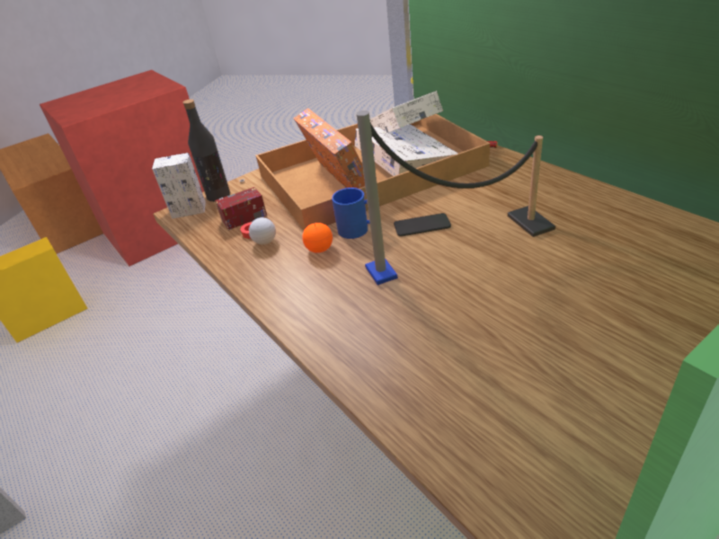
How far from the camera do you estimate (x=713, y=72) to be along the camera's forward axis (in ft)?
4.018

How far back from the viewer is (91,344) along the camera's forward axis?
2.376 meters

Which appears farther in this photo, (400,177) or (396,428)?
(400,177)

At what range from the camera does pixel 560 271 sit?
119.2 centimetres

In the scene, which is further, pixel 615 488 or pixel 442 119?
pixel 442 119

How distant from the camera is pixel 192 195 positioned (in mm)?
1544

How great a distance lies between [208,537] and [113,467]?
477 millimetres

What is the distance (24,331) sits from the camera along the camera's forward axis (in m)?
2.435

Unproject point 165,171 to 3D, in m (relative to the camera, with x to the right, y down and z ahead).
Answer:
(-0.540, -0.275, 1.487)

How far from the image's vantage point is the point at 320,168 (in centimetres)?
171.7

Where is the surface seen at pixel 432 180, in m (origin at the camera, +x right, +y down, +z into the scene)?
(0.159, -0.194, 1.157)

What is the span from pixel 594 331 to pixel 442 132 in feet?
3.102

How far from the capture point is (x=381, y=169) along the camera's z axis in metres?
1.663

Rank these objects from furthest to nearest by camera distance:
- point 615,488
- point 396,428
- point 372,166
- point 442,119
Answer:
1. point 442,119
2. point 372,166
3. point 396,428
4. point 615,488

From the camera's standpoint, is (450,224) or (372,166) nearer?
(372,166)

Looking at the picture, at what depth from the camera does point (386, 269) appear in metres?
1.246

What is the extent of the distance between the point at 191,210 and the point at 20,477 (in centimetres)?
117.9

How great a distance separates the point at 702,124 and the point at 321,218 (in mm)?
970

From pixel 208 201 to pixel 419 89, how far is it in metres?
0.934

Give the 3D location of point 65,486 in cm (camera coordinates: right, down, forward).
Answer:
(-100.6, 74.2, 182.1)

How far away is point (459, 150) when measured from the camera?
1.702m

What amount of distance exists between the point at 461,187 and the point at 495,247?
189mm

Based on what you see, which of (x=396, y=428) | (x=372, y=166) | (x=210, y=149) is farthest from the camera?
(x=210, y=149)
